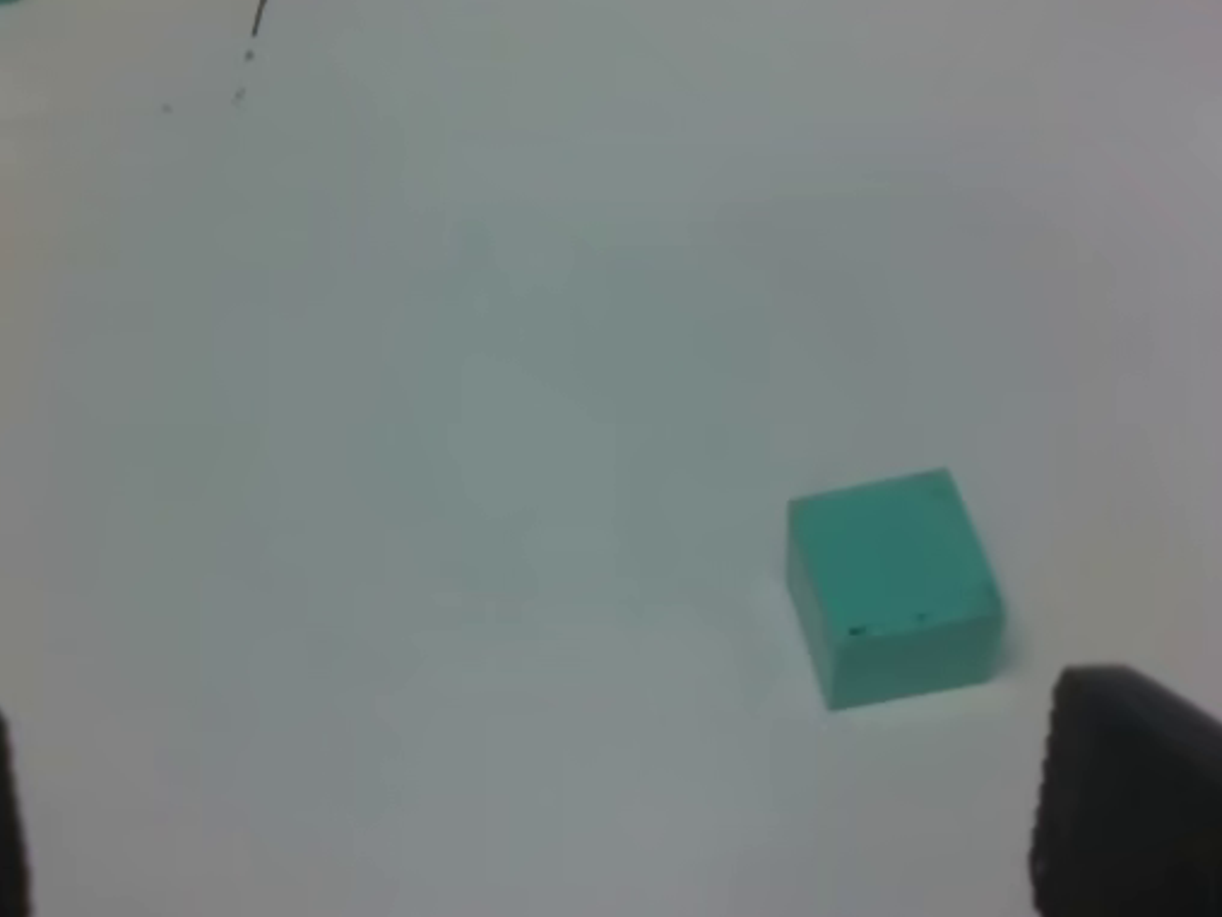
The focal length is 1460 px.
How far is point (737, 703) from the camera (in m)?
0.37
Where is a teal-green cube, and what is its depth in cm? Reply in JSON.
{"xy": [896, 586], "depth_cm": 35.0}
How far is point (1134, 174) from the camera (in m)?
0.46
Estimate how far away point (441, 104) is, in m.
0.53
